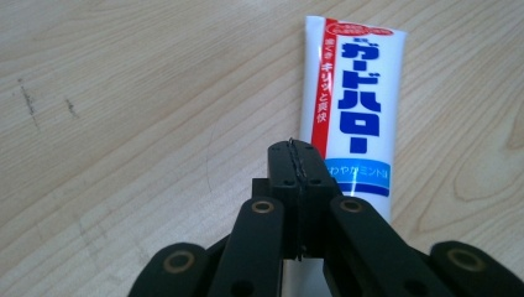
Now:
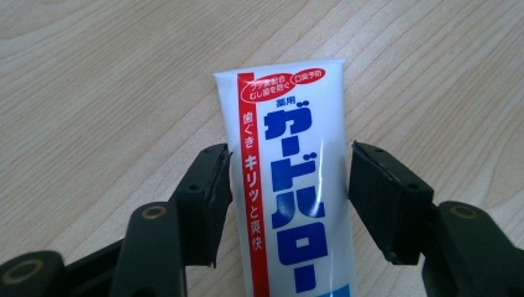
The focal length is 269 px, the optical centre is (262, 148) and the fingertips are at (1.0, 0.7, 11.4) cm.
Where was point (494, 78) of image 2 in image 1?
[510, 52]
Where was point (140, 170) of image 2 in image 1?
[213, 91]
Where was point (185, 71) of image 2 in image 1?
[259, 26]
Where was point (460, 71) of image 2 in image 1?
[481, 45]
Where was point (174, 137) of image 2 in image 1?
[245, 71]
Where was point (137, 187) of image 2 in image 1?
[210, 104]
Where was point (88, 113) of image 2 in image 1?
[177, 48]
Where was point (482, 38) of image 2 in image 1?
[498, 25]
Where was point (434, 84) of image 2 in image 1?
[460, 52]
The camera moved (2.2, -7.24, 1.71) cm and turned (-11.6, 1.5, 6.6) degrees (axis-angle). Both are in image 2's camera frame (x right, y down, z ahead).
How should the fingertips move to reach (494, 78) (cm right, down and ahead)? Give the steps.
Same point in image 1: (510, 52)
Lens distortion: small
Without the rotation = (510, 52) rotated by (11.6, -1.5, -6.6) degrees = (507, -43)
Parallax in y = -43 - 78 = -121 px
Pixels from centre = -43 - 148 = -191 px
Depth = (focal length * move down - pixels from centre * move ahead) / parallax = (269 * (-7.24) - (-191) * 1.71) / (-121) = (-1947.56 - (-326.61)) / (-121) = -1620.95 / (-121) = 13.4 cm
Right of the camera = (x - centre x) * depth / focal length = (494 - 262) * 13.4 / 269 = 11.6 cm
Down from the camera = (y - centre y) * depth / focal length = (78 - 148) * 13.4 / 269 = -3.5 cm
Offset = (right, down, depth) - fingertips = (11.6, -3.5, 13.4) - (1.0, 0.7, 11.4) = (10.6, -4.2, 2.0) cm
Would closing now pinch that exact spot? no
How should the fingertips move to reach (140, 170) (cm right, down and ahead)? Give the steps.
Same point in image 1: (213, 91)
Lens distortion: small
Without the rotation = (213, 91) rotated by (11.6, -1.5, -6.6) degrees = (192, 37)
Parallax in y = 37 - 170 = -133 px
Pixels from centre = 37 - 148 = -111 px
Depth = (focal length * move down - pixels from centre * move ahead) / parallax = (269 * (-7.24) - (-111) * 1.71) / (-133) = (-1947.56 - (-189.81)) / (-133) = -1757.75 / (-133) = 13.2 cm
Right of the camera = (x - centre x) * depth / focal length = (140 - 262) * 13.2 / 269 = -6.0 cm
Down from the camera = (y - centre y) * depth / focal length = (170 - 148) * 13.2 / 269 = 1.1 cm
Offset = (right, down, depth) - fingertips = (-6.0, 1.1, 13.2) - (1.0, 0.7, 11.4) = (-7.0, 0.4, 1.8) cm
Would closing now pinch that exact spot? no
